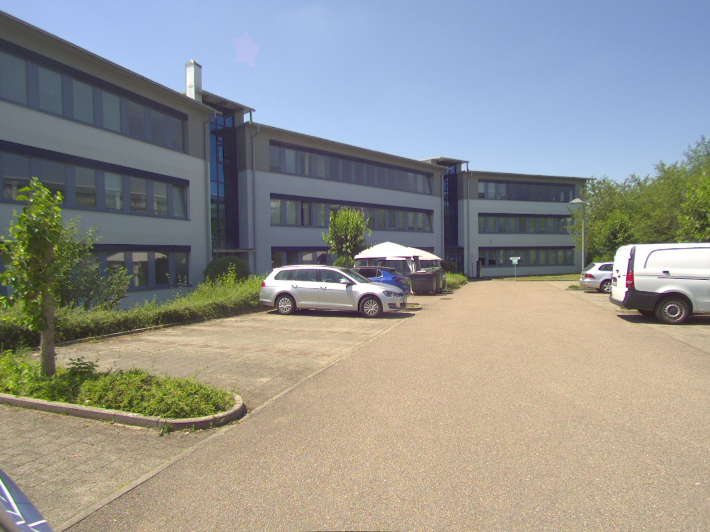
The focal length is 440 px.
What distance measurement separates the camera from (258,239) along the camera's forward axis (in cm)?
2645

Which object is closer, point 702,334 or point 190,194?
point 702,334

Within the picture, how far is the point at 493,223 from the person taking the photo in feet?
142

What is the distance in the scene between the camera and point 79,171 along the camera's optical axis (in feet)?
55.9

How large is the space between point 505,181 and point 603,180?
9034 mm

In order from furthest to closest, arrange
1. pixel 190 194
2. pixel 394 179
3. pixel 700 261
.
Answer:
1. pixel 394 179
2. pixel 190 194
3. pixel 700 261

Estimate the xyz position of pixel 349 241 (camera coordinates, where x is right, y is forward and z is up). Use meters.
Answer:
(-0.20, 15.10, 0.82)

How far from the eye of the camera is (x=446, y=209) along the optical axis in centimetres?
4187

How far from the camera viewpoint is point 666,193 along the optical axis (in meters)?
28.1

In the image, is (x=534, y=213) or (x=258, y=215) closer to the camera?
(x=258, y=215)

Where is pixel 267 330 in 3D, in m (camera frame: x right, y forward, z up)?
(-1.98, 10.03, -1.44)

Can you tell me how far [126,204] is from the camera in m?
18.8

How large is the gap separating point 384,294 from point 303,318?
2.38m

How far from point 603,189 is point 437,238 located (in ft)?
44.9

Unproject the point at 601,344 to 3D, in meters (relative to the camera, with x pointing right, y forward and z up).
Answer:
(4.30, 7.76, -1.33)

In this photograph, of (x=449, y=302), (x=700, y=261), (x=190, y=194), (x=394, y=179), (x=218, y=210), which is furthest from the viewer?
(x=394, y=179)

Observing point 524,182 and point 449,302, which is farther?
point 524,182

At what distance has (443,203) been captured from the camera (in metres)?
40.3

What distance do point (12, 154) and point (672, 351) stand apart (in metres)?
18.7

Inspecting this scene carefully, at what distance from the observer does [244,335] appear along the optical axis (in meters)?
9.31

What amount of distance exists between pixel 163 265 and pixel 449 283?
15.4m

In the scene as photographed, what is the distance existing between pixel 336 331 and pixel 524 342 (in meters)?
3.95

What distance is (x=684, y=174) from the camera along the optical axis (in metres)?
31.2
